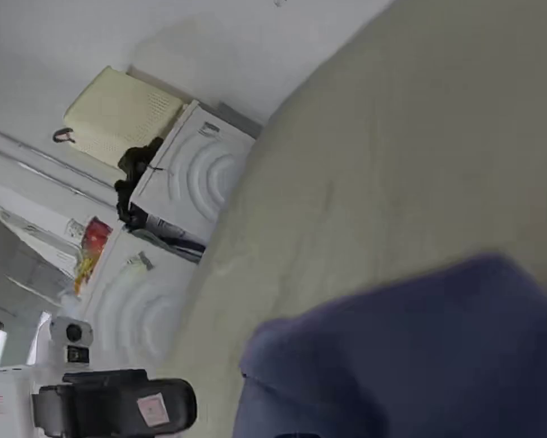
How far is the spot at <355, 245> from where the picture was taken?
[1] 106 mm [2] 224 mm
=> [2] 224 mm
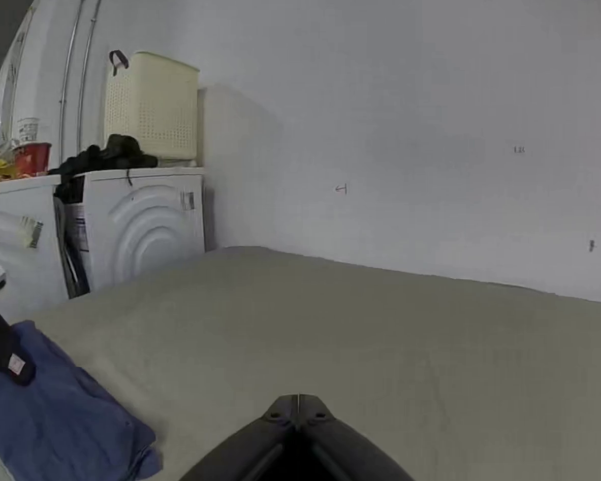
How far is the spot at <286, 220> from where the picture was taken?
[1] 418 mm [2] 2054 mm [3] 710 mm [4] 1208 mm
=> [4] 1208 mm
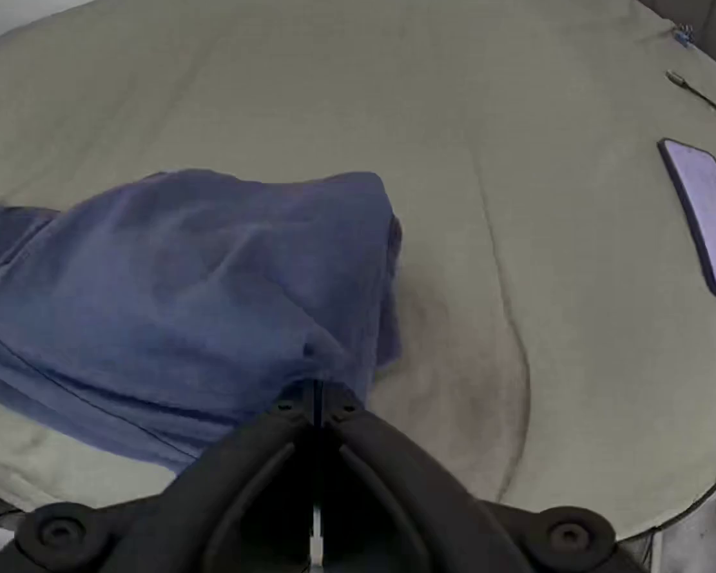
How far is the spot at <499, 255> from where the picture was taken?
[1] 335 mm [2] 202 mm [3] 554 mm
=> [2] 202 mm
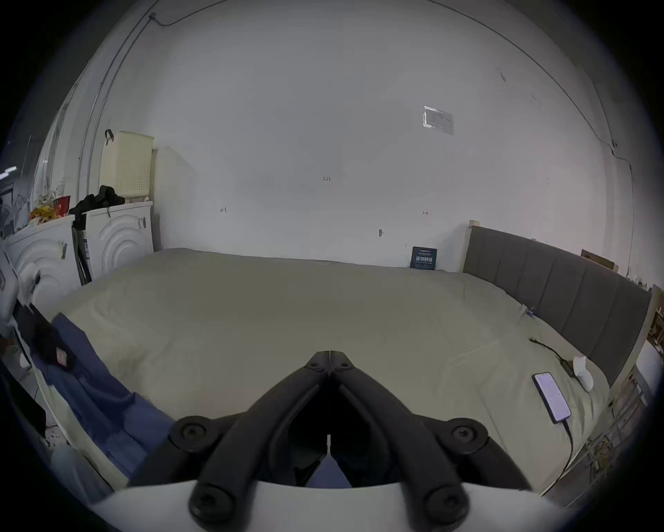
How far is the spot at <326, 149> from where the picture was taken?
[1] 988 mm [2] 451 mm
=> [1] 988 mm
